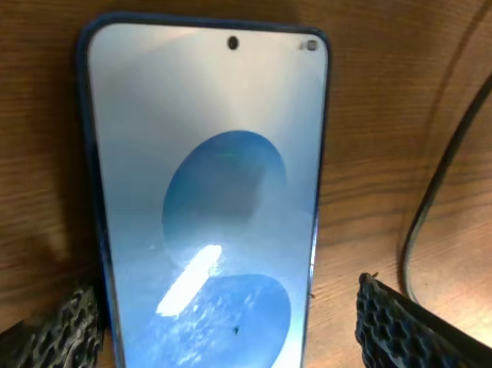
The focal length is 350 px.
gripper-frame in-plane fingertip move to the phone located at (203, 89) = left by 0.6 cm; up by 5.3 cm
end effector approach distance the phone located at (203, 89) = 1.8 cm
